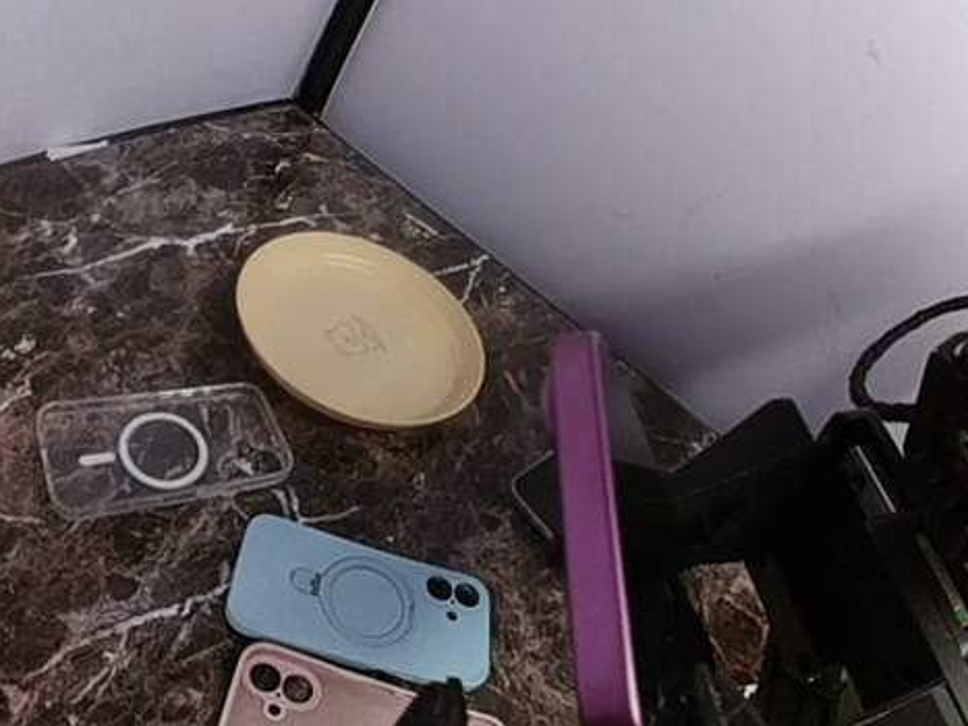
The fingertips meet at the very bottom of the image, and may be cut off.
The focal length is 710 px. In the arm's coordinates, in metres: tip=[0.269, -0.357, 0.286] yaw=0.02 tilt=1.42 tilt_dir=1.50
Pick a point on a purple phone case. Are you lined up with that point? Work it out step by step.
Purple phone case: at (585, 577)
Spot straight below the gripper: below the picture
Offset right in the picture ~ -0.003 m
Offset up in the picture ~ 0.020 m
Picture right, in the arm's axes = (cos(yaw), sin(yaw)) = (cos(0.02), sin(0.02)) = (1.000, 0.020)
Picture up, in the arm's axes = (-sin(yaw), cos(yaw)) = (-0.020, 1.000)
Move = offset right * picture right + offset up * picture up = -0.003 * (1.000, 0.020) + 0.020 * (-0.020, 1.000) = (-0.003, 0.020) m
Goal = tip + move = (0.269, -0.357) + (-0.003, 0.020) = (0.266, -0.337) m
Length of the move = sqrt((-0.003)**2 + 0.020**2) = 0.02022 m
Lined up (within 0.02 m)? 0.02022 >= 0.02, so no
